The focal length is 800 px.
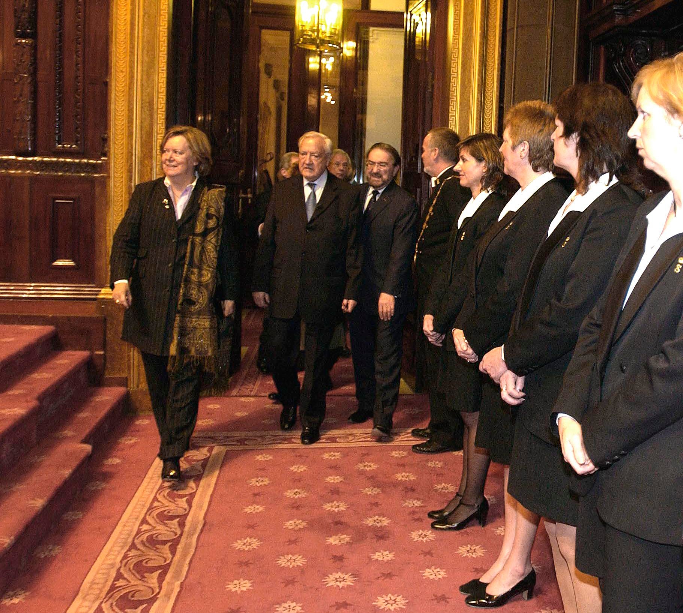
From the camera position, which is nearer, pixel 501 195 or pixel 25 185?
pixel 501 195

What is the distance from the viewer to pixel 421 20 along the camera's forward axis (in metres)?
6.10

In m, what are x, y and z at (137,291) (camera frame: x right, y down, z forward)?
(-1.01, -0.07, 3.98)

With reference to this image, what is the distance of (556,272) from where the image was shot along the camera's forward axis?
2.21m

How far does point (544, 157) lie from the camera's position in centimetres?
266

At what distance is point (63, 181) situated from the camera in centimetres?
528

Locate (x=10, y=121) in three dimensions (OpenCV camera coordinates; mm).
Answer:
(-2153, -1200, 5223)

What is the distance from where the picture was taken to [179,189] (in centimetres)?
404

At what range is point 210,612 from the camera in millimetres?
2670

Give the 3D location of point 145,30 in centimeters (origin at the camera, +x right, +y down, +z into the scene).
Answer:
(-123, -174, 506)

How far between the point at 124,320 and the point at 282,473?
111 cm

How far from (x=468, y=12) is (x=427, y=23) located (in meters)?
0.44

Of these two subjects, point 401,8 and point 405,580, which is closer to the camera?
point 405,580

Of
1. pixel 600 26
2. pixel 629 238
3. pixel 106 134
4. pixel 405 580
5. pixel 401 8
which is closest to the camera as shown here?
pixel 629 238

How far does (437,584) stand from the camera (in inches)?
114

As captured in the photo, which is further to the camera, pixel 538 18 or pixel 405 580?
pixel 538 18

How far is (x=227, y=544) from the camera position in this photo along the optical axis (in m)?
3.21

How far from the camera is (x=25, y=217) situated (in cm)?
527

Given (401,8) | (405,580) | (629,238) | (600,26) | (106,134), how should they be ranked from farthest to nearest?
(401,8) > (106,134) > (600,26) > (405,580) > (629,238)

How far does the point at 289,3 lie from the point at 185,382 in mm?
6968

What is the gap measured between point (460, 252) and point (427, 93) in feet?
9.51

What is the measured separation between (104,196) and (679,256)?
14.4 feet

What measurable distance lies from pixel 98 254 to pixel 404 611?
341 centimetres
